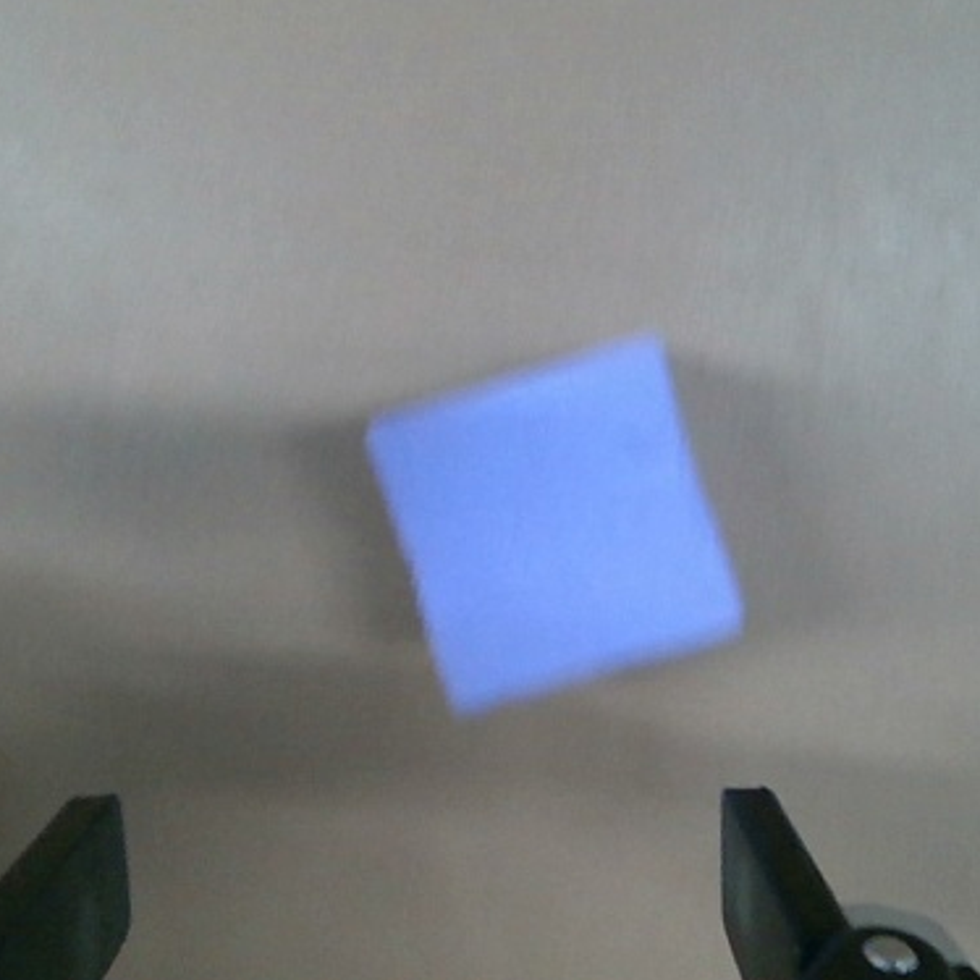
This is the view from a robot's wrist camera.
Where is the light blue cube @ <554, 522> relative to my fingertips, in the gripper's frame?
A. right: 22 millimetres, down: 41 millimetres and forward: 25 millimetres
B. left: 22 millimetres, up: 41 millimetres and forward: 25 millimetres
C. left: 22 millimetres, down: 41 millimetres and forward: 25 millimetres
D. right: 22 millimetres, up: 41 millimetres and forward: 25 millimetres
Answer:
D
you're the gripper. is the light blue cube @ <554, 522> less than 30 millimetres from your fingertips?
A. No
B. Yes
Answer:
A
